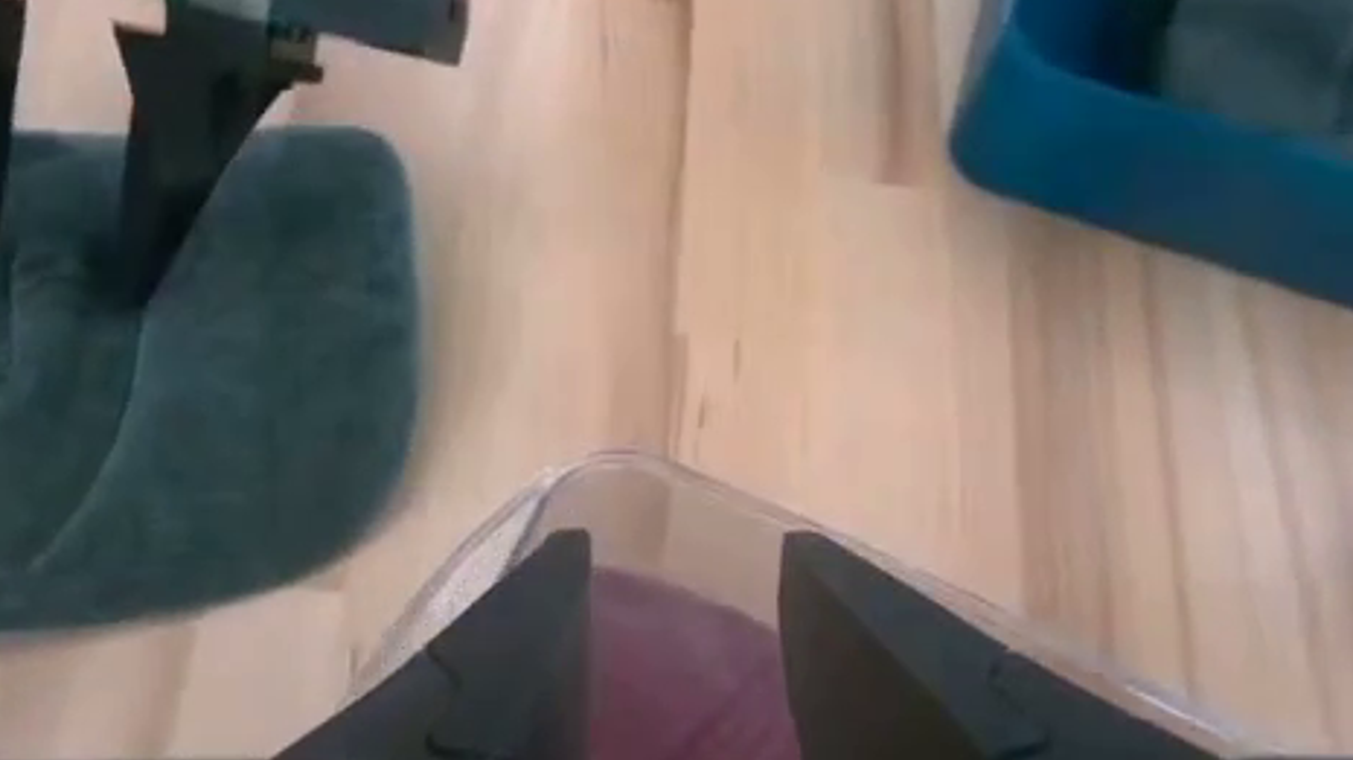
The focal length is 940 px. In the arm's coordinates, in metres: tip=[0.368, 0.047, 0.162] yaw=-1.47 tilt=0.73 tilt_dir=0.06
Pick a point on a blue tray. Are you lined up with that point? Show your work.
Blue tray: at (1226, 190)
Going straight down, the gripper lands at: (622, 693)
Gap right in the image ≈ 0.186 m
Gap up in the image ≈ 0.146 m
Image right, in the arm's axes = (cos(yaw), sin(yaw)) = (cos(-1.47), sin(-1.47)) = (0.101, -0.995)
Image up, in the arm's axes = (-sin(yaw), cos(yaw)) = (0.995, 0.101)
Move = gap right × image right + gap up × image up = 0.186 × (0.101, -0.995) + 0.146 × (0.995, 0.101) = (0.164, -0.170) m
Target = tip + move = (0.368, 0.047) + (0.164, -0.170) = (0.532, -0.123) m
Distance to move = √(0.164² + (-0.170)²) = 0.236 m
Lined up (within 0.02 m)? 0.236 ≥ 0.02, so no
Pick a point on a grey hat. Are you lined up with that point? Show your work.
Grey hat: at (48, 458)
Going straight down, the gripper lands at: (622, 693)
Gap right in the image ≈ -0.158 m
Gap up in the image ≈ 0.058 m
Image right, in the arm's axes = (cos(yaw), sin(yaw)) = (cos(-1.47), sin(-1.47)) = (0.101, -0.995)
Image up, in the arm's axes = (-sin(yaw), cos(yaw)) = (0.995, 0.101)
Move = gap right × image right + gap up × image up = -0.158 × (0.101, -0.995) + 0.058 × (0.995, 0.101) = (0.042, 0.163) m
Target = tip + move = (0.368, 0.047) + (0.042, 0.163) = (0.410, 0.210) m
Distance to move = √(0.042² + 0.163²) = 0.168 m
Lined up (within 0.02 m)? 0.168 ≥ 0.02, so no
